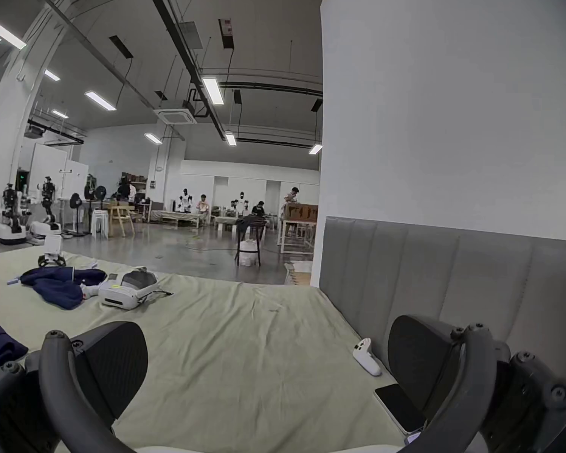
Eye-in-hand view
between the point at (x=156, y=335) and the point at (x=200, y=394) which is further from camera
Answer:
the point at (x=156, y=335)
between the point at (x=173, y=299) and the point at (x=239, y=400) which is further from camera
Answer:
the point at (x=173, y=299)
between the point at (x=219, y=98) and the point at (x=96, y=284) which is further from camera
Answer:
the point at (x=219, y=98)
I'd like the distance from the camera to the point at (x=310, y=212).
Answer:
453.9 cm
